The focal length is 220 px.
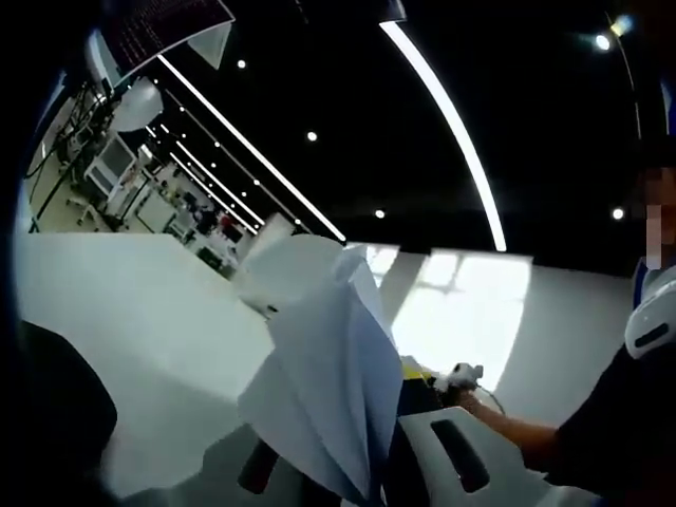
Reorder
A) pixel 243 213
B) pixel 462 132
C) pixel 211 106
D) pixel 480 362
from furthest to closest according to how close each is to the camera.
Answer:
pixel 243 213
pixel 211 106
pixel 480 362
pixel 462 132

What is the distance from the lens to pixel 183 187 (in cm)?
449.5

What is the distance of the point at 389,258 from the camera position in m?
4.28

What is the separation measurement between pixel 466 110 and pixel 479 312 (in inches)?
95.54

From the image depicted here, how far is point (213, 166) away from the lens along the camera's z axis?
5.19m

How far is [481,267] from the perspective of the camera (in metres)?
2.96

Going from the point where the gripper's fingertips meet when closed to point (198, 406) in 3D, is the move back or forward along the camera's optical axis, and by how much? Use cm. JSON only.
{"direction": "back", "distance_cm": 2.5}

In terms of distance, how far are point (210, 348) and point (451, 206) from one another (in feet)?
10.95

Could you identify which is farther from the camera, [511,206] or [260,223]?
[260,223]

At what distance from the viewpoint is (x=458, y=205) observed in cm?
295.7

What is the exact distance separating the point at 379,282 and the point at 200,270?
139.76 inches

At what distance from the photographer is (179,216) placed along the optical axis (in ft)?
13.11

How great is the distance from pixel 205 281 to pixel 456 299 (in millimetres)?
3048

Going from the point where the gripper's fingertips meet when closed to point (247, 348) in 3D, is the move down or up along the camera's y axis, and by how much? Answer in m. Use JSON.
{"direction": "down", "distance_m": 0.102}

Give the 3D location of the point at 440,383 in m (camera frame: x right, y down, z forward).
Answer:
(0.185, 0.289, 0.410)

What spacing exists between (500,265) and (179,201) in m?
7.17

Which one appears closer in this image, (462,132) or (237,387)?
(237,387)

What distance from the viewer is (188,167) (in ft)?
15.74

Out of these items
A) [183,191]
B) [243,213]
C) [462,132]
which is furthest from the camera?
[243,213]

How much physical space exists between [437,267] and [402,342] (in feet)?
4.35

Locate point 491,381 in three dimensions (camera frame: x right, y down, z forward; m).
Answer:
(1.522, 1.456, 1.886)

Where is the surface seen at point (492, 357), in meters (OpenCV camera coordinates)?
(1.594, 1.225, 2.073)

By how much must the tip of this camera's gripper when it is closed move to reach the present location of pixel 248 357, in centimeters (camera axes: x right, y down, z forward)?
(-15.8, 10.2, 14.9)

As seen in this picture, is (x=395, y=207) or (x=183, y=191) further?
(x=183, y=191)

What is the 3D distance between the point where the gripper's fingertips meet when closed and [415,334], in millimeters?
3121

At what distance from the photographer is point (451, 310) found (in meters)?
2.85

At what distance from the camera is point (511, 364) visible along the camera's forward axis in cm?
185.5
